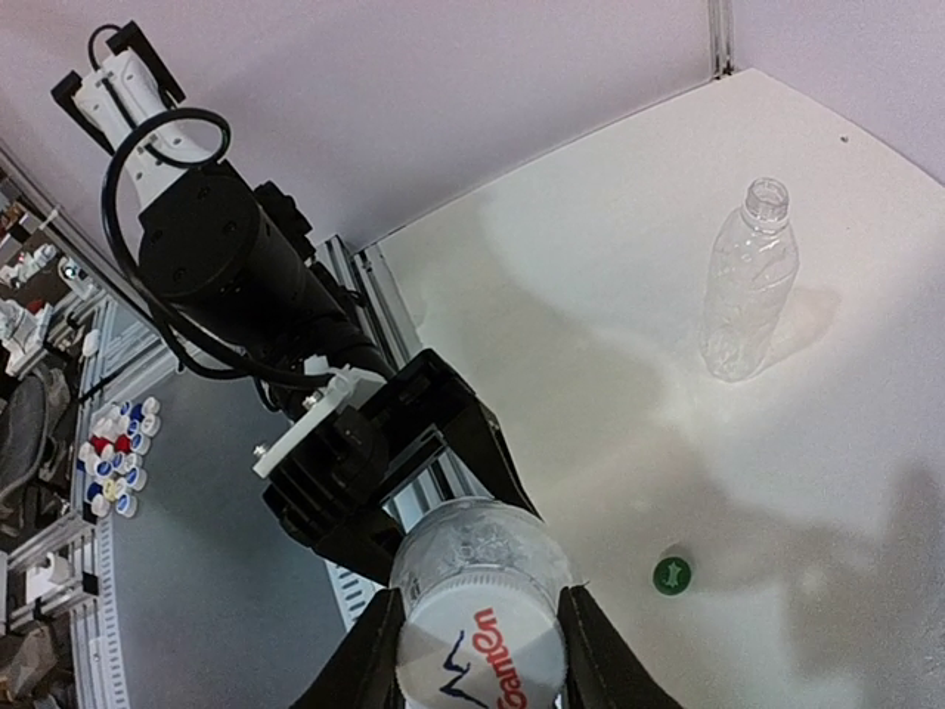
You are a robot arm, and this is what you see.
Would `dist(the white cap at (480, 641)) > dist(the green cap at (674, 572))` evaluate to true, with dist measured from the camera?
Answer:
no
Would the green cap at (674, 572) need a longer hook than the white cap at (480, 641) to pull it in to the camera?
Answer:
yes
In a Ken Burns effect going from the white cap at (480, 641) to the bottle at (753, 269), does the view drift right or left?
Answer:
right
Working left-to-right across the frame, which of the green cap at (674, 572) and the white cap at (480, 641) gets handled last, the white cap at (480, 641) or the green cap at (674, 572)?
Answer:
the green cap
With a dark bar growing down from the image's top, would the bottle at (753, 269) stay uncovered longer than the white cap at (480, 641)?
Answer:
no
